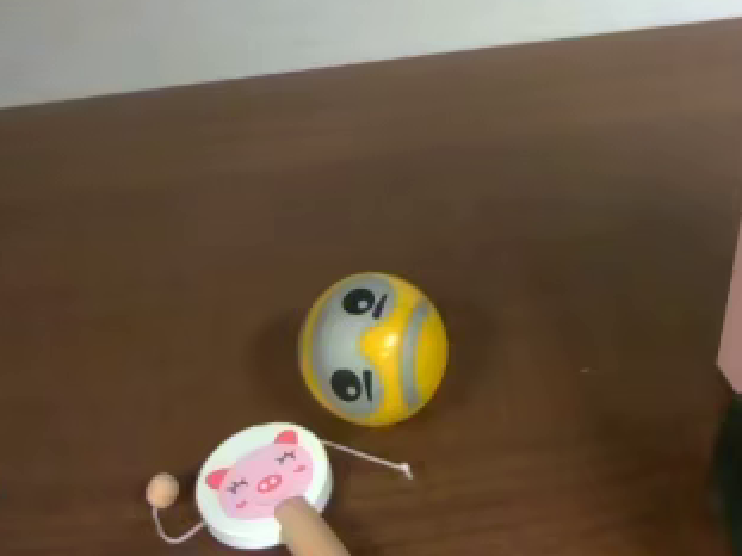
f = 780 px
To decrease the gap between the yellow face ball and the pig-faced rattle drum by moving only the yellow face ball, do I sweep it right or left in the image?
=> left
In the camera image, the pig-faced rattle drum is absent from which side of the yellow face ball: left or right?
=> right
